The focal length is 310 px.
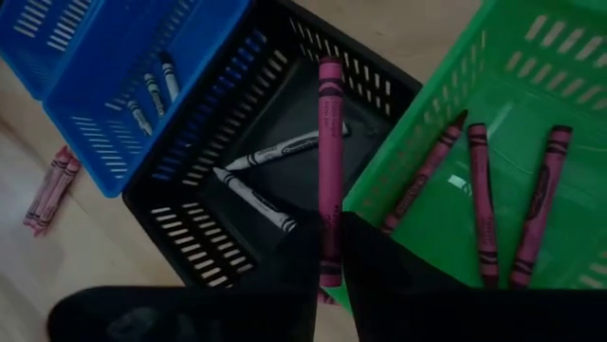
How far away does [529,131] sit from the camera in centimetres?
15.9

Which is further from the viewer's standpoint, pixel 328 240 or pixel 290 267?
pixel 328 240

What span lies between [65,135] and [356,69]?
0.205m

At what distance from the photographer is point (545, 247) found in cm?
15.2

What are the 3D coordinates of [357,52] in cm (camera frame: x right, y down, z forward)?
(2.5, -5.7, 14.6)

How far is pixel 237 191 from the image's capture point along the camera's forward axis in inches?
8.15

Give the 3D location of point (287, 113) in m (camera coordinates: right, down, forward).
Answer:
(-0.012, -0.041, 0.212)

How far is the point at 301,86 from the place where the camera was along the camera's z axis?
21.1 cm

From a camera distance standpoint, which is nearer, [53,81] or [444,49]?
[444,49]

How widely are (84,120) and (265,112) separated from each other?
0.143 m

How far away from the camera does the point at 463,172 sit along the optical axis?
0.553ft

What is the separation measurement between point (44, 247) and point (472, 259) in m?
0.379

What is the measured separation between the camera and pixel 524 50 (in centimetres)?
14.6

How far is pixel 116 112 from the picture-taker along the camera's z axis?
0.859 ft

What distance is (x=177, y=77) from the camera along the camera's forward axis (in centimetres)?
25.1

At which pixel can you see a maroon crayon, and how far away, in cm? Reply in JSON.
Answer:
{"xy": [330, 142], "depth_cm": 9.9}

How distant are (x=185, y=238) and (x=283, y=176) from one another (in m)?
0.074

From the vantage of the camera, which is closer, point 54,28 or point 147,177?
point 147,177
